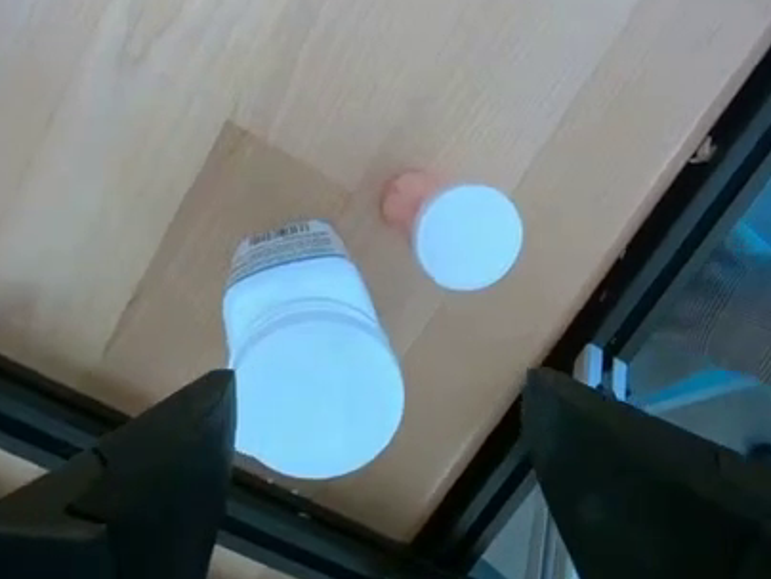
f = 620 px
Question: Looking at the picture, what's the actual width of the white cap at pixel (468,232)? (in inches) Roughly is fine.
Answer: It measures about 1 in.

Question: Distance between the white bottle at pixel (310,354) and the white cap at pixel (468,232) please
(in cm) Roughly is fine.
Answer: It's about 5 cm.

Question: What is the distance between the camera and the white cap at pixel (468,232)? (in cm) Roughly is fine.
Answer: The depth is 15 cm.

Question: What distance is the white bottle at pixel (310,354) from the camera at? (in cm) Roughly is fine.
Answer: I'd estimate 13 cm.

